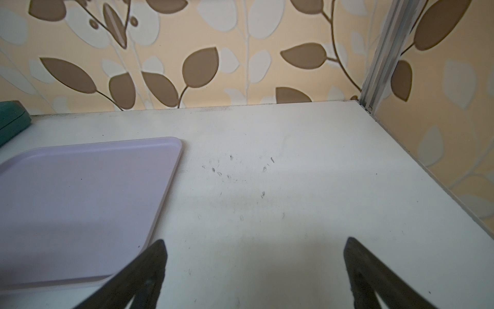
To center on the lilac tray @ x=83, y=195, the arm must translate left.
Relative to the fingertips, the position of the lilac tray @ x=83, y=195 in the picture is higher.
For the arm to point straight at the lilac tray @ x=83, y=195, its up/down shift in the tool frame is 8.0cm down.
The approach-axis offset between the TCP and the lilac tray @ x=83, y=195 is 13.5cm.
